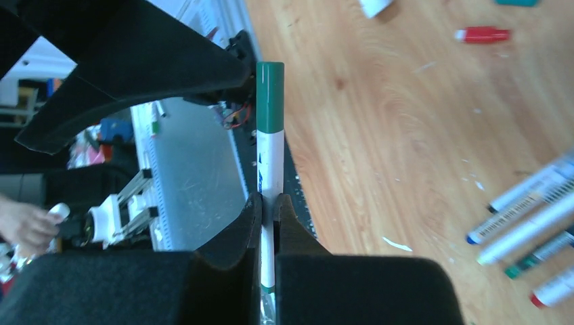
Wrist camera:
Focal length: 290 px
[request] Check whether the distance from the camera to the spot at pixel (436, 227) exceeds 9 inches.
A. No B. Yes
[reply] B
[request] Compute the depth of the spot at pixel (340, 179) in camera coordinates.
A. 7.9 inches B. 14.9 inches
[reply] B
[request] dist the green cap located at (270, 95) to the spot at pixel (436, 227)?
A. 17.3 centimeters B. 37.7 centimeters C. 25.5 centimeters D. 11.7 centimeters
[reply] C
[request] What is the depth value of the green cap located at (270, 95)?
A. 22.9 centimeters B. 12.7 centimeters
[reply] B
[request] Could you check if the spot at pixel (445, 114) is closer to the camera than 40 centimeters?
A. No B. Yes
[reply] B
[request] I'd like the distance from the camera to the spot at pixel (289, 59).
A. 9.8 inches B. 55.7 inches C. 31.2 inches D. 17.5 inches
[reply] D
